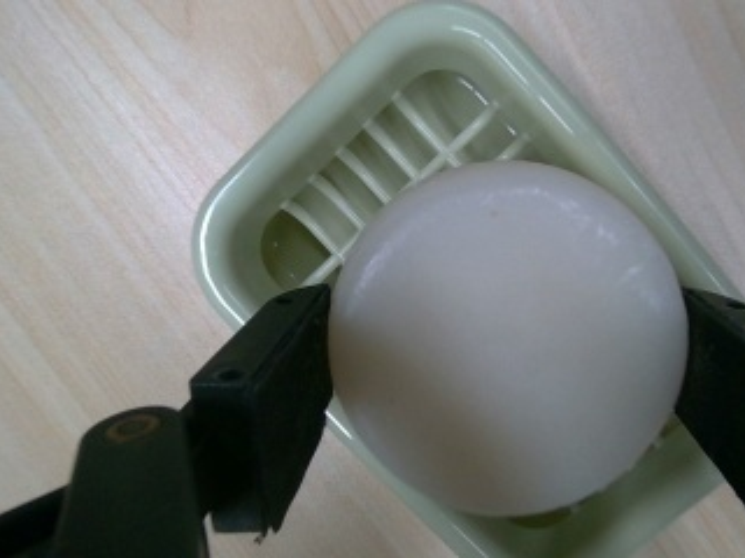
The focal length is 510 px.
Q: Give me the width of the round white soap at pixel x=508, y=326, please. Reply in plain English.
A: roughly 0.052 m
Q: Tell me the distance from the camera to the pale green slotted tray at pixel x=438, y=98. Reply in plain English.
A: I'd estimate 0.115 m.
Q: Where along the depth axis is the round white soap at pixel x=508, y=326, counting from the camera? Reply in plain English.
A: The camera is 0.071 m from the round white soap at pixel x=508, y=326.
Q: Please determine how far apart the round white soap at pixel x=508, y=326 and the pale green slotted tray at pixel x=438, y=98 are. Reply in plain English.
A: roughly 0.066 m
